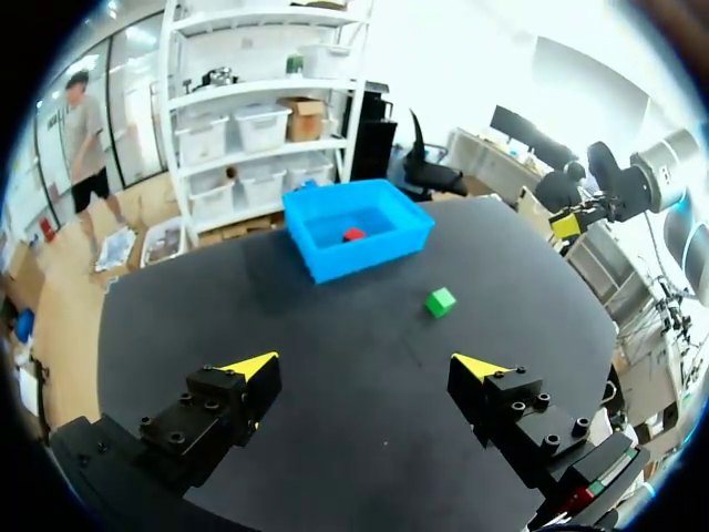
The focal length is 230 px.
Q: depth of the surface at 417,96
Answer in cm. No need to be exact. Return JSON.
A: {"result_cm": 172}
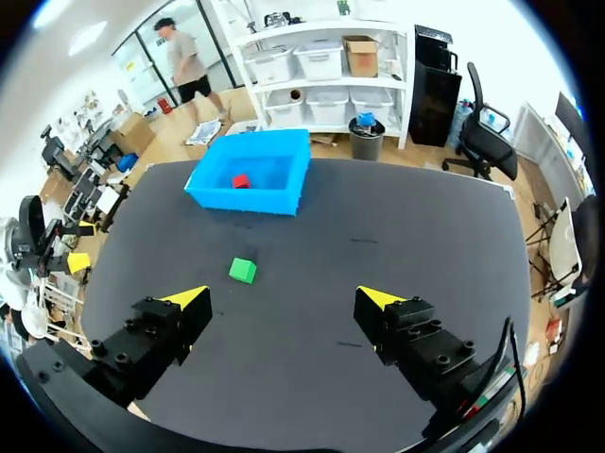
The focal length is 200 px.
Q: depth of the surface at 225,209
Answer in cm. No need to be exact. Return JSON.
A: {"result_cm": 40}
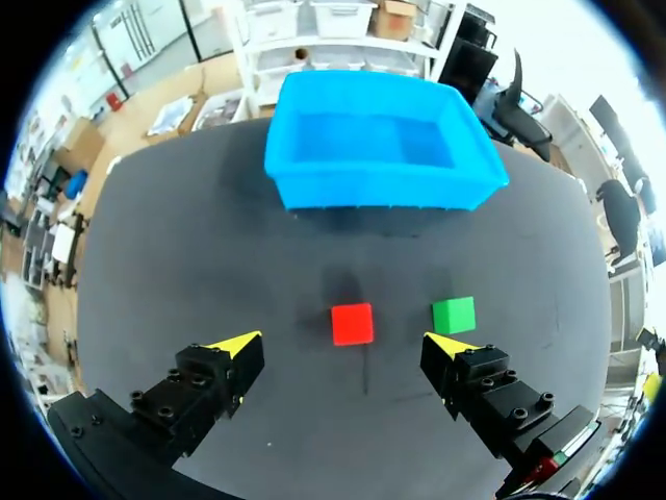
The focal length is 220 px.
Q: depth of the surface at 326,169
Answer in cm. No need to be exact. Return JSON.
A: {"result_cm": 16}
